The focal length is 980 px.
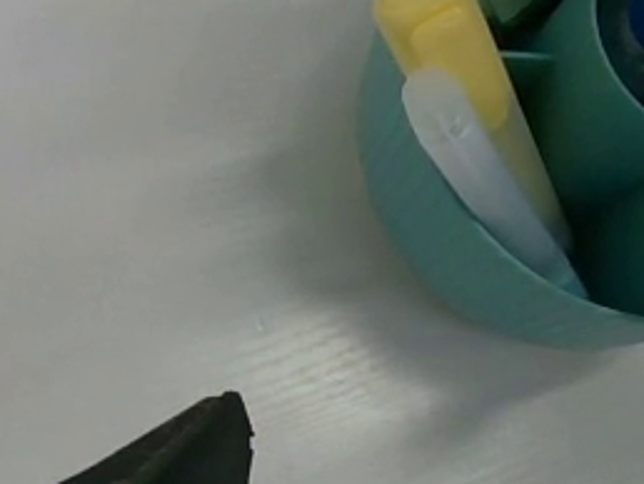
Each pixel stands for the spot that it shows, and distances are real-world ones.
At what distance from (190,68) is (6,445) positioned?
134 mm

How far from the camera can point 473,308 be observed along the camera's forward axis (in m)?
0.293

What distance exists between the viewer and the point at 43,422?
0.311 metres

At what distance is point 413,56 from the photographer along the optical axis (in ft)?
0.761

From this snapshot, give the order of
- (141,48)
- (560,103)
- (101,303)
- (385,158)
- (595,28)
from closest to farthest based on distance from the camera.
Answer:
(595,28), (560,103), (385,158), (101,303), (141,48)

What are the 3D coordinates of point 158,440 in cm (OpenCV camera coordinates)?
(-2.0, 2.6, 13.0)

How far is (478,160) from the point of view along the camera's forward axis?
232 millimetres

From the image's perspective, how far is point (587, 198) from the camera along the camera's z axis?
0.942 feet

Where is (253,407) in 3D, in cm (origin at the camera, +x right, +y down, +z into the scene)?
(-2.1, 5.3, 32.0)

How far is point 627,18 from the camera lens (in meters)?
0.239

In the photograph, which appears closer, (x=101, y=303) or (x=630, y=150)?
(x=630, y=150)

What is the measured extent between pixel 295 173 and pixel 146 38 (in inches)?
2.60

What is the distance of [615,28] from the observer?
0.797 ft

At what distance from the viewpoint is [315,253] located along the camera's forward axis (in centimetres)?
33.5

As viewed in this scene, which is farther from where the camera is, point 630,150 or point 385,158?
point 385,158

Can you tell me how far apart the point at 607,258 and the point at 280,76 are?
131mm

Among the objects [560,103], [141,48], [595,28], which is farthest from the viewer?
[141,48]

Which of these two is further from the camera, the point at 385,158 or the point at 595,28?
the point at 385,158

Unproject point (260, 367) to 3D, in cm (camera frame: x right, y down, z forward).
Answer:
(-1.9, 4.1, 32.3)

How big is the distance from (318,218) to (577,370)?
0.106 m

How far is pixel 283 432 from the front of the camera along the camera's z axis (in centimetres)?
31.9

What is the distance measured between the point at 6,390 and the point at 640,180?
7.79 inches

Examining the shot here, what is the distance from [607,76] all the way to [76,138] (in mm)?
176
